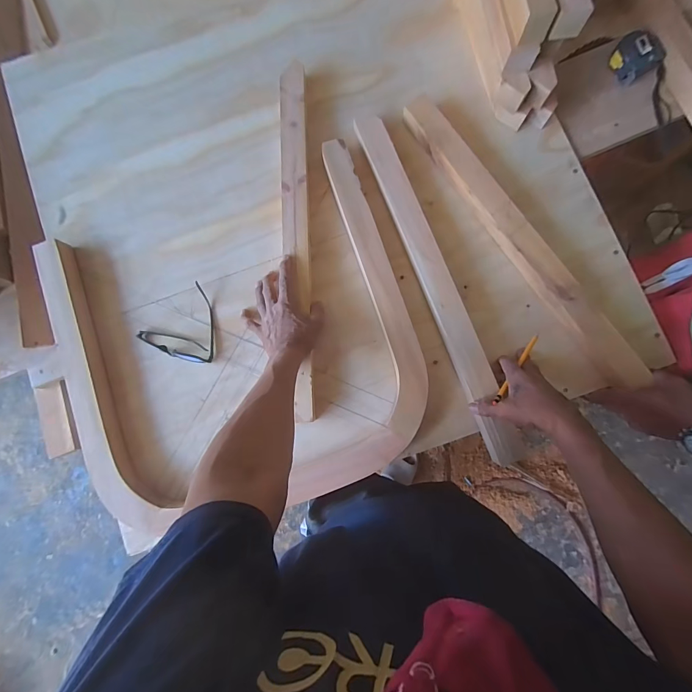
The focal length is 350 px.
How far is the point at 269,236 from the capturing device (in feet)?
2.226

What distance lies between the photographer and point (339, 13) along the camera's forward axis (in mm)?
721

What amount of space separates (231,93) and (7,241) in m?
0.523

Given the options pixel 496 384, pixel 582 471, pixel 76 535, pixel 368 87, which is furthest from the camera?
pixel 76 535

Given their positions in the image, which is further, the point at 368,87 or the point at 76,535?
the point at 76,535

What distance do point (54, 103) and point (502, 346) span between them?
95.8cm

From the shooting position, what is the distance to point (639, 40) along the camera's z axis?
63.0 centimetres

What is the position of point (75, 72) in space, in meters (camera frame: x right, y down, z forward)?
(-0.548, -0.554, 0.714)

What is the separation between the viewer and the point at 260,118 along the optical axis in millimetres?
747

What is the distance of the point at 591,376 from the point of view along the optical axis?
57.5 cm

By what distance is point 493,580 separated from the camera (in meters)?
0.733

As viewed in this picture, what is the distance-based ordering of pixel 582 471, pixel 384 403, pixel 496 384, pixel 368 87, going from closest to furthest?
pixel 582 471, pixel 496 384, pixel 384 403, pixel 368 87

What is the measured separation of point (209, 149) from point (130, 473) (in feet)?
2.084

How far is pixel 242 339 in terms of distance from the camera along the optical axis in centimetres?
63.0

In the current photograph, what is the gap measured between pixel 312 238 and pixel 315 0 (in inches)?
19.13

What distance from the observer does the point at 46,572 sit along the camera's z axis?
1441 millimetres

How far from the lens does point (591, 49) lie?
661 millimetres

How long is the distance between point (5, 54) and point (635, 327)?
135.6 cm

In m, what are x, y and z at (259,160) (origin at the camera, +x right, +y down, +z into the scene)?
(-0.176, -0.376, 0.714)

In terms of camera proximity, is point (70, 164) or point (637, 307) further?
point (70, 164)

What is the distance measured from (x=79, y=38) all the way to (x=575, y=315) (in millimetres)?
1136

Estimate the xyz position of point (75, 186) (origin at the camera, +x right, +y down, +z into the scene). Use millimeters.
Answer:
(-514, -303, 668)
